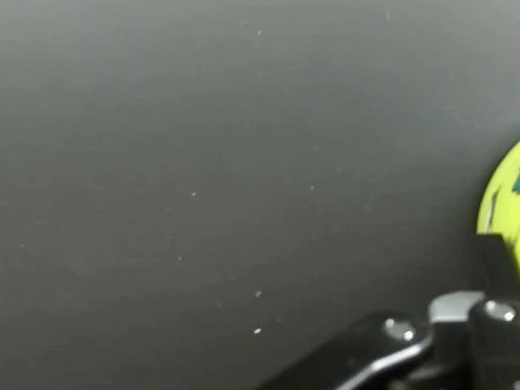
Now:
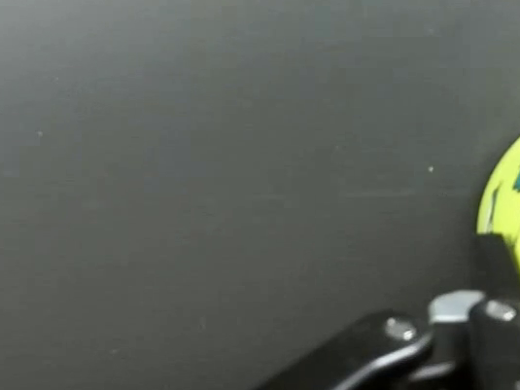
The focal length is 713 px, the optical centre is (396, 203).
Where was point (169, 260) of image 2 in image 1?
out of view
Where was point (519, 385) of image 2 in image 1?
on the gripper
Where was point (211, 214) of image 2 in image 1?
out of view
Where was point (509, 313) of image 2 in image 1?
on the gripper
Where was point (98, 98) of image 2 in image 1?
out of view
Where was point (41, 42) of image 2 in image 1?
out of view
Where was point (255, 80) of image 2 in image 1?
out of view
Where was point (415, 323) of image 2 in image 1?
on the gripper
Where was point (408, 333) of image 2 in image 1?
on the gripper
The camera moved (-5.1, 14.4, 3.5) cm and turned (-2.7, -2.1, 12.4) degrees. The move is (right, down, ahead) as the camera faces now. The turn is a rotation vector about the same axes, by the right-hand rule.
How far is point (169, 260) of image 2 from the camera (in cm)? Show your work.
In image 1: out of view, so can't triangulate
Depth by eye ≈ 23.9 cm
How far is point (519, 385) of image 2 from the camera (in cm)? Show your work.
In image 1: it moves with the camera, so can't triangulate
Depth by eye ≈ 9.8 cm
